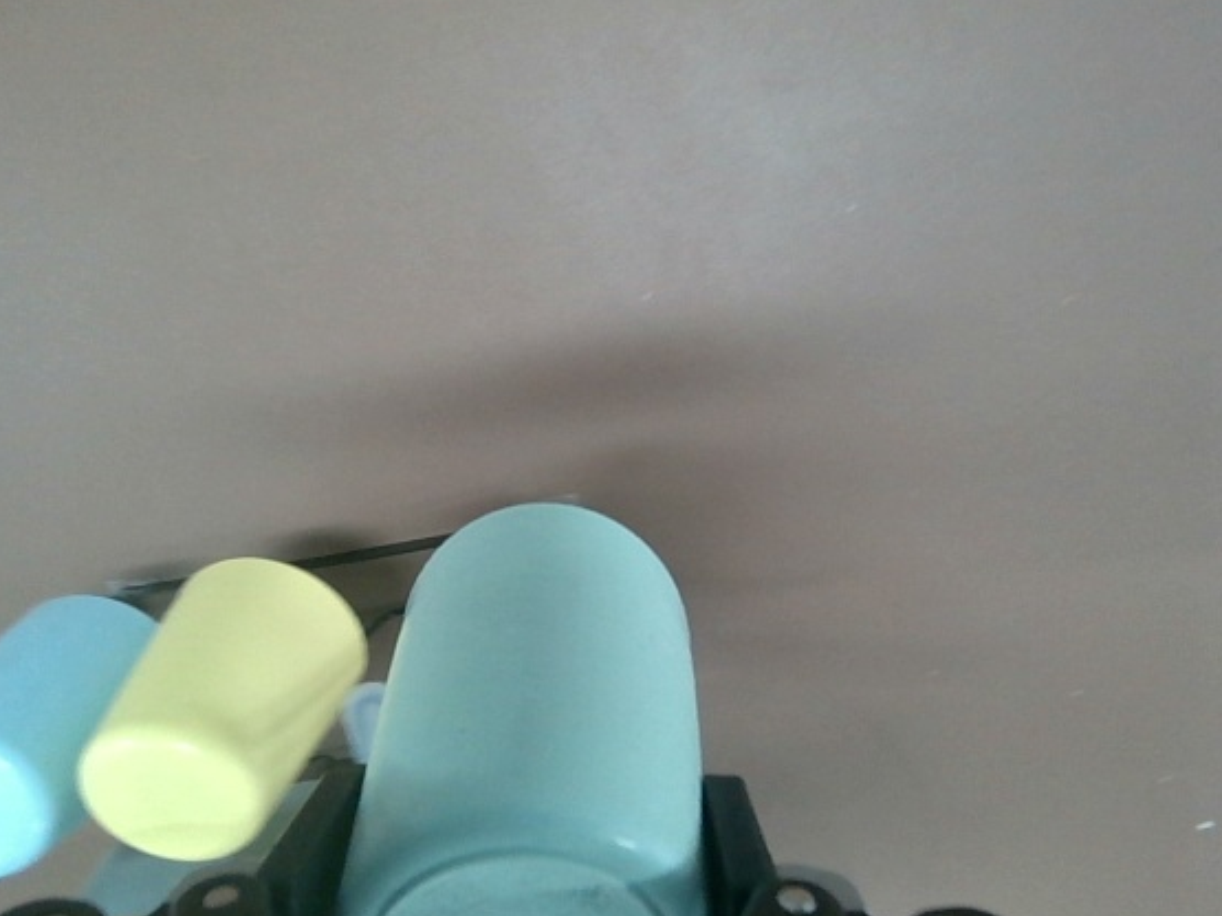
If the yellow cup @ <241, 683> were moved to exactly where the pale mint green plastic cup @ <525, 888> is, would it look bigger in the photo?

yes

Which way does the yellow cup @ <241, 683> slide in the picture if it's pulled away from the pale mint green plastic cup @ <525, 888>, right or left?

left

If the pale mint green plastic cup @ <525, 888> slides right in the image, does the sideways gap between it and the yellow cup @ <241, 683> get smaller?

no

